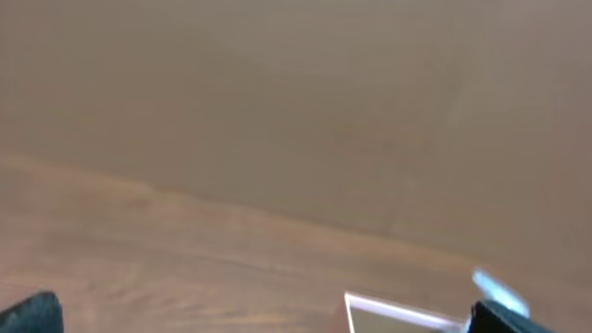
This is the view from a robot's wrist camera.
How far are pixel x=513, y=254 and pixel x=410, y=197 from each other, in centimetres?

Roughly 28.0 cm in a straight line.

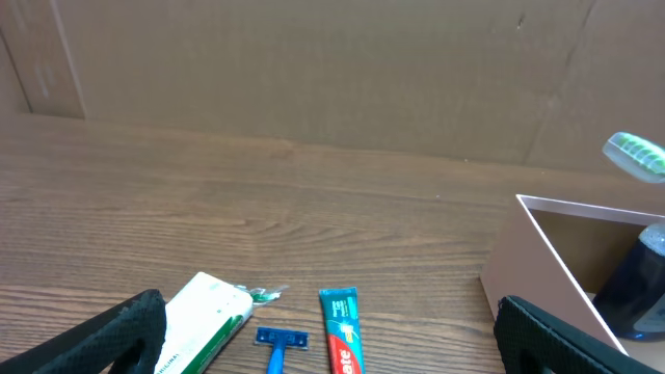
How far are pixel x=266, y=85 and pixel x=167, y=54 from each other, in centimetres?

Roughly 16.2 cm in a straight line.

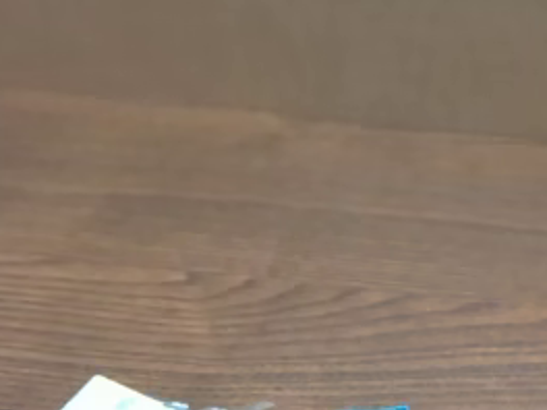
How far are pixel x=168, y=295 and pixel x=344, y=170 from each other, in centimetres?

Roughly 19.9 cm in a straight line.

